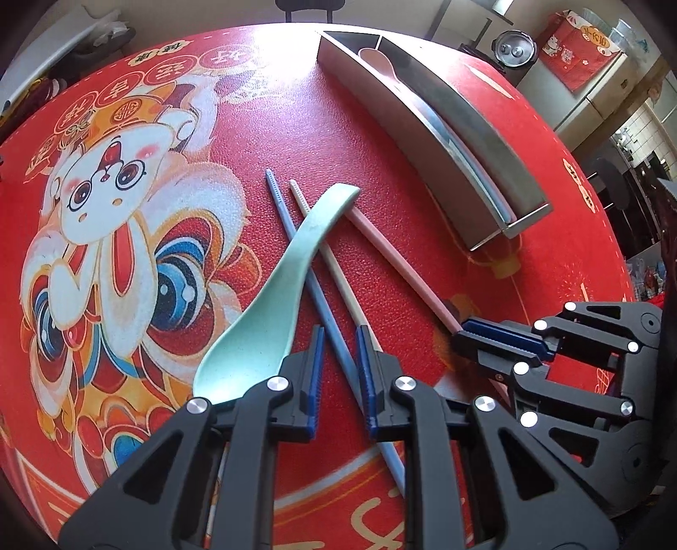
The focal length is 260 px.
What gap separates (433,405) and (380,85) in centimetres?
21.5

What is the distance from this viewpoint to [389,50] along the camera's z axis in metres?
0.23

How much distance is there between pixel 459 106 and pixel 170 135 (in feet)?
0.86

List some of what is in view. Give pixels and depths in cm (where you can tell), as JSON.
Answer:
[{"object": "cream chopstick", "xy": [334, 270], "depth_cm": 14.2}, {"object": "blue chopstick", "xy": [280, 205], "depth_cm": 14.6}, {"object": "printed lion-dance rabbit", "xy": [114, 177]}]

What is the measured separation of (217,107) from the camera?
174 millimetres

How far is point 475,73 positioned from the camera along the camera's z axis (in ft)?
1.13

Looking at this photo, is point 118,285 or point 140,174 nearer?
point 118,285

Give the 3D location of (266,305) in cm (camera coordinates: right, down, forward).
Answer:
(-3.3, 1.6, 11.7)

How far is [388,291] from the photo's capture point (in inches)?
5.81

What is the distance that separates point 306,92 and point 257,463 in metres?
0.26

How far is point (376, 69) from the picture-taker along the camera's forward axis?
21.0cm

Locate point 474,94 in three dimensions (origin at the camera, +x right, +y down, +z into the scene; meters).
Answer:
(0.209, -0.272, 0.292)

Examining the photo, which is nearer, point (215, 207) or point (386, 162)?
point (215, 207)

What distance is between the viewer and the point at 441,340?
0.14 metres

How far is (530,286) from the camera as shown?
0.580ft

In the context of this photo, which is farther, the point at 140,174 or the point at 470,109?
the point at 470,109

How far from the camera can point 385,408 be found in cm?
7.4

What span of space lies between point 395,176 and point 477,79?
39.1cm
